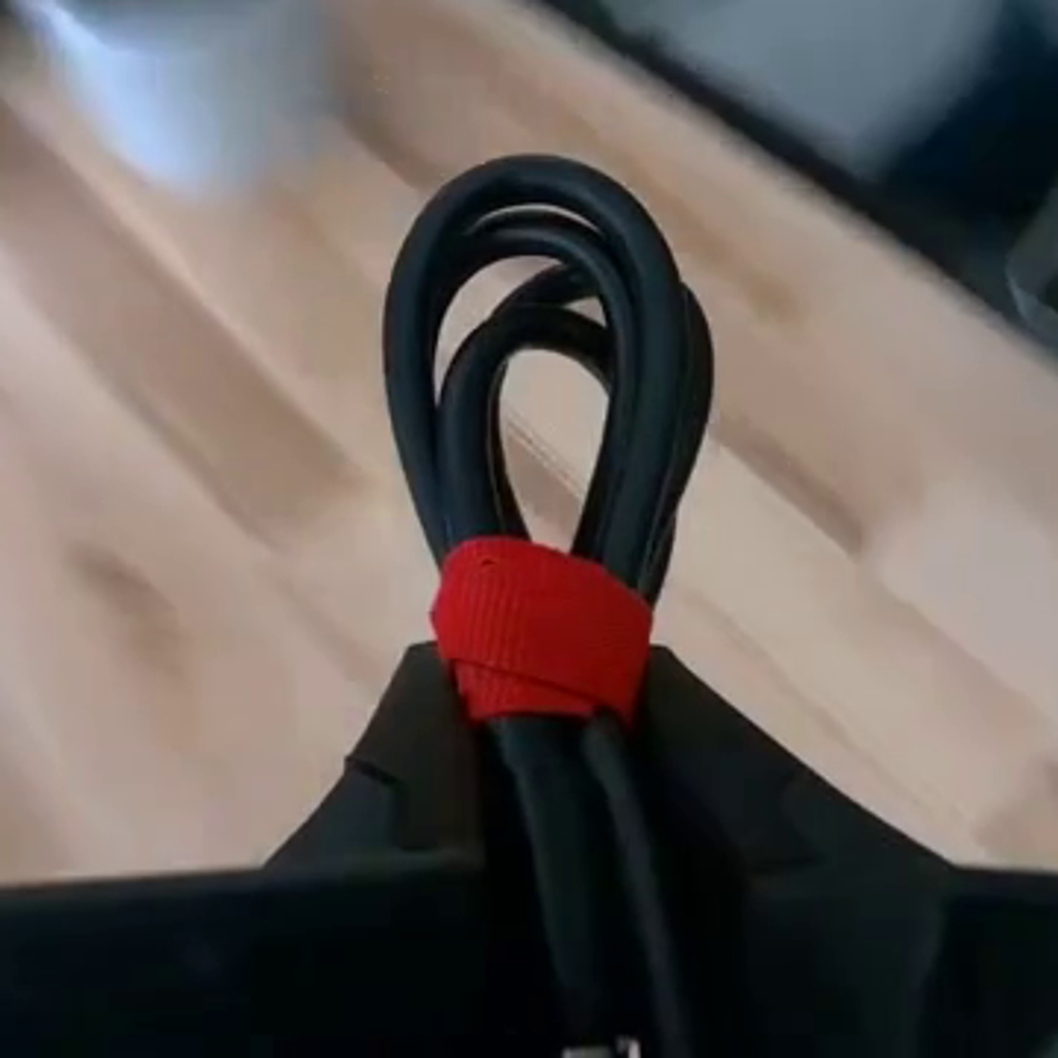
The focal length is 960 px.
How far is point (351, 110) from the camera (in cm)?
34.3
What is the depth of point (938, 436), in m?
0.27
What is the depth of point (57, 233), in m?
0.34
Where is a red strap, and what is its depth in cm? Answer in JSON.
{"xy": [539, 621], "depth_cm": 8.7}
